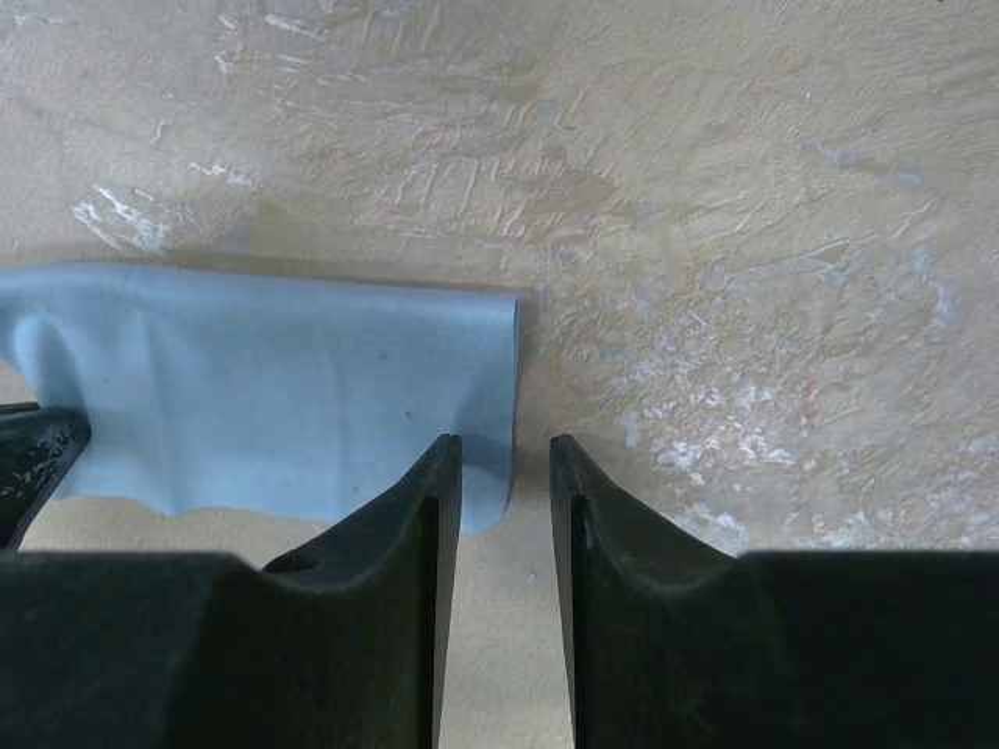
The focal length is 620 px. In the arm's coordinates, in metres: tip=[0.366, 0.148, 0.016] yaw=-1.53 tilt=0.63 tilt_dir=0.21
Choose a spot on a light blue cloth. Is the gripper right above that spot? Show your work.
Light blue cloth: at (278, 397)
Spot straight below the gripper: (506, 444)
Error right in the image: about -0.058 m
Error up in the image: about 0.011 m
Image right, in the arm's axes = (cos(yaw), sin(yaw)) = (cos(-1.53), sin(-1.53)) = (0.041, -0.999)
Image up, in the arm's axes = (-sin(yaw), cos(yaw)) = (0.999, 0.041)
Move = error right * image right + error up * image up = -0.058 * (0.041, -0.999) + 0.011 * (0.999, 0.041) = (0.009, 0.058) m
Target = tip + move = (0.366, 0.148) + (0.009, 0.058) = (0.375, 0.206) m
Distance to move = sqrt(0.009^2 + 0.058^2) = 0.059 m
Lined up (within 0.02 m)? 0.059 >= 0.02, so no
